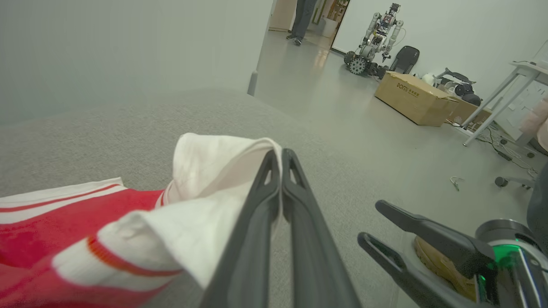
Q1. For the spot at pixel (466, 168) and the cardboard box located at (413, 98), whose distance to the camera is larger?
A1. the cardboard box located at (413, 98)

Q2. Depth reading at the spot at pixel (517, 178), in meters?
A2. 1.85 metres from the camera.

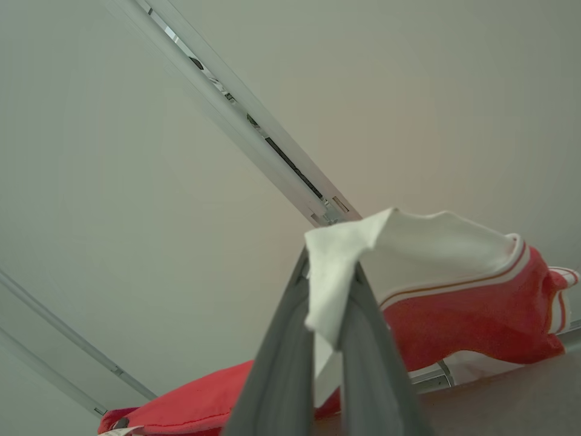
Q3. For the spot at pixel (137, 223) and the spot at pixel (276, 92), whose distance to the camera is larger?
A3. the spot at pixel (137, 223)

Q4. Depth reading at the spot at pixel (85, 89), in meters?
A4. 0.55 metres from the camera.

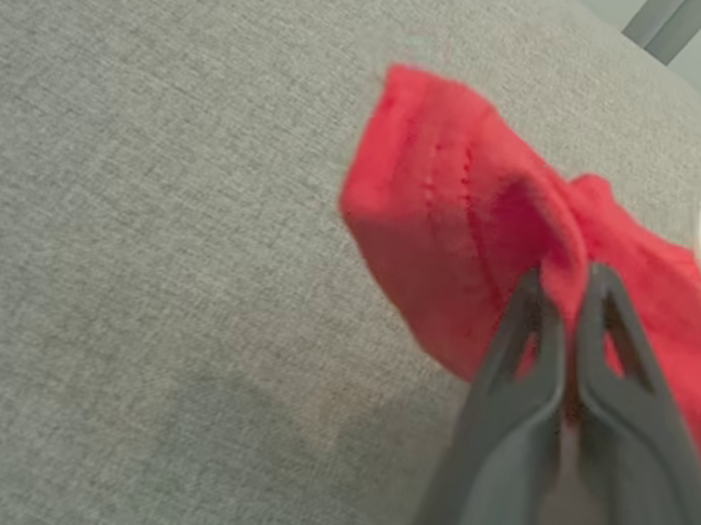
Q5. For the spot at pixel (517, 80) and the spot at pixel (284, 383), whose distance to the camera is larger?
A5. the spot at pixel (517, 80)

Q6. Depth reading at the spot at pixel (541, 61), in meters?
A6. 0.32 metres from the camera.

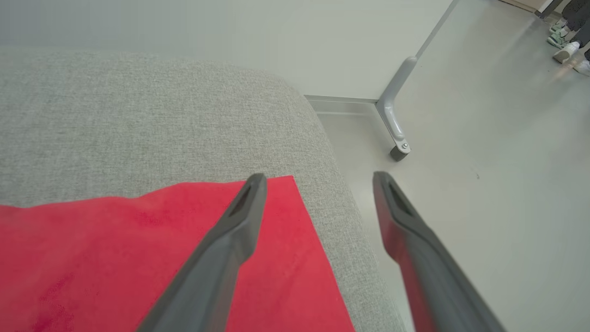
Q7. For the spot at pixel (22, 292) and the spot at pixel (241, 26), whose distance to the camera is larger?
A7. the spot at pixel (241, 26)

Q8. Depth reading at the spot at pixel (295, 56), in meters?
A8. 0.66 metres from the camera.

